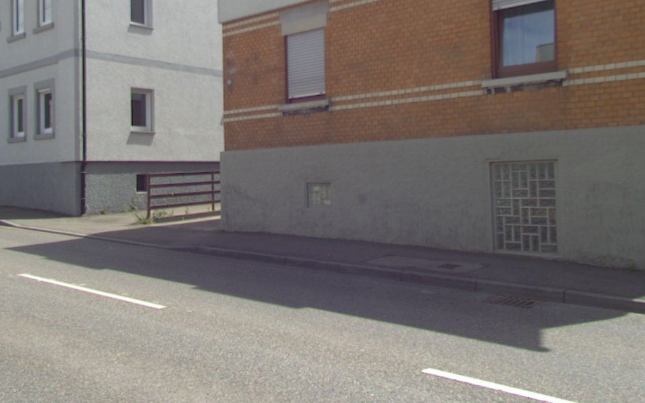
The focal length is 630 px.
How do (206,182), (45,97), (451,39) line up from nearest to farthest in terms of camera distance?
(451,39) → (45,97) → (206,182)

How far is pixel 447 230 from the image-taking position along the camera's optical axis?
33.4 ft

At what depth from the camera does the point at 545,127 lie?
9.27m

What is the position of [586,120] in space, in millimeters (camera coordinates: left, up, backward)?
(-3558, 1091, -8983)

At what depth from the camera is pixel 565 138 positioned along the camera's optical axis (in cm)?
902

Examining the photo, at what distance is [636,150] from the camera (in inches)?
336

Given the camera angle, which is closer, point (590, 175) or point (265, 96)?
point (590, 175)

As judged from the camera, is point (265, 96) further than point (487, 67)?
Yes

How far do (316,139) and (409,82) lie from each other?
83.1 inches

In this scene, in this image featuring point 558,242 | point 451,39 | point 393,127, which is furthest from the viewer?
point 393,127

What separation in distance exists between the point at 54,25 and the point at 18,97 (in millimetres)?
3034

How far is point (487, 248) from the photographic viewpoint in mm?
9812

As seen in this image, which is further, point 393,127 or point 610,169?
point 393,127

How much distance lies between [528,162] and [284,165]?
447 cm

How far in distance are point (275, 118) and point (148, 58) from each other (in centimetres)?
779

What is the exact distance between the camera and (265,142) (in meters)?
12.5

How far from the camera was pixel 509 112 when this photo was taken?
9548mm

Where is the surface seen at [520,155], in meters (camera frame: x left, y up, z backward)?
(-2.82, 0.65, -9.43)

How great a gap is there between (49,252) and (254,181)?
162 inches

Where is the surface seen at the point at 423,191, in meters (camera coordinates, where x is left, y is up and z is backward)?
(-1.59, 0.16, -10.36)

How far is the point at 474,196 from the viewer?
987cm

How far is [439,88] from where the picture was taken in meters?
10.2

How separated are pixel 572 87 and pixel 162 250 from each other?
694 centimetres
